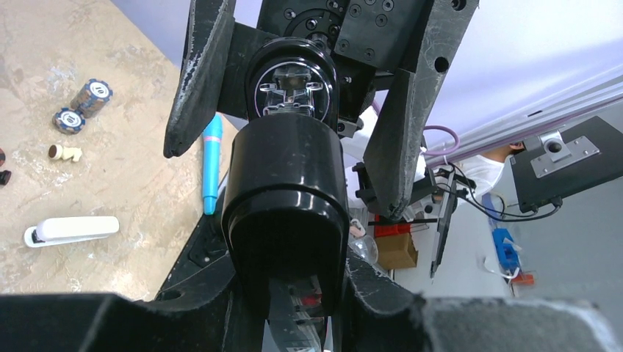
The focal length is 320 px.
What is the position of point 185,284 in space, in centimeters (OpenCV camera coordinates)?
(-3.3, 2.7, 8.0)

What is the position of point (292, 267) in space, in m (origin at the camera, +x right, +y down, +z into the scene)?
(-0.006, 0.021, 0.075)

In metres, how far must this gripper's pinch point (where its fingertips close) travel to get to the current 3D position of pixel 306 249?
0.079

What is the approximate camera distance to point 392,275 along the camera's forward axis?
2.990 metres

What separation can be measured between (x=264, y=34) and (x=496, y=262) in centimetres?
288.5

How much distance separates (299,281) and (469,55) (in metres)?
0.711

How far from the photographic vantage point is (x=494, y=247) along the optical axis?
2618mm

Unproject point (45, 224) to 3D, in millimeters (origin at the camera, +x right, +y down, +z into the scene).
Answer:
(-352, 60, 405)

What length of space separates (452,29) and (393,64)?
0.110ft

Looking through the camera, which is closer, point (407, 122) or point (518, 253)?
point (407, 122)

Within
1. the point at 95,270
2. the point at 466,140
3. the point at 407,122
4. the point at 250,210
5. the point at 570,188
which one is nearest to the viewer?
the point at 250,210

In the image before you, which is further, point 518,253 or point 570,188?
point 518,253

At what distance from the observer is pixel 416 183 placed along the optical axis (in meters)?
0.464

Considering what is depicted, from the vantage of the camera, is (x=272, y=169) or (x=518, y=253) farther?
(x=518, y=253)

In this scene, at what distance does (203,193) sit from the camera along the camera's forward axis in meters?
0.676

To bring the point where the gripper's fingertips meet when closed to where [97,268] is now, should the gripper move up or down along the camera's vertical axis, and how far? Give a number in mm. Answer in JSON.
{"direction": "down", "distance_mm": 115}

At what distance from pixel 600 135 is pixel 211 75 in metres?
0.842

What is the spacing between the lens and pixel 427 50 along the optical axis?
15.5 cm

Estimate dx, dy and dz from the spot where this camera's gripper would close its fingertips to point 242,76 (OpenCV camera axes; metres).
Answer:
(-0.033, -0.081, 0.027)

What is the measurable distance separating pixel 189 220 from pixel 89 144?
8.69 inches

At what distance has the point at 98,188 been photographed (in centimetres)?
52.4

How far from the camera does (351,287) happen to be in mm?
78

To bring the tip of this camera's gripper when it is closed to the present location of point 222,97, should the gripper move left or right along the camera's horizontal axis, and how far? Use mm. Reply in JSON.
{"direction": "left", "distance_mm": 46}

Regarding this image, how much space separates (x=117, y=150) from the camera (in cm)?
56.8

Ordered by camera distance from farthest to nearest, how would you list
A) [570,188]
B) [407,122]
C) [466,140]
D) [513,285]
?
[513,285], [466,140], [570,188], [407,122]

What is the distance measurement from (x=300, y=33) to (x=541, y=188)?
0.678 m

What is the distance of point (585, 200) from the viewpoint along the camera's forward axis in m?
2.656
